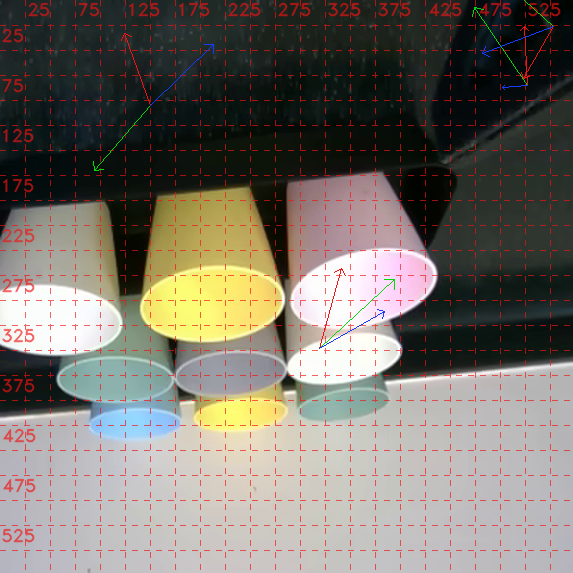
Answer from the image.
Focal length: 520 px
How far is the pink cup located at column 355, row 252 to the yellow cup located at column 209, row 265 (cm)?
6.7 cm
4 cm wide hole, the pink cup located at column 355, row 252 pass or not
no
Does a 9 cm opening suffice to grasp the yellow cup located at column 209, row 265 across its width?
yes
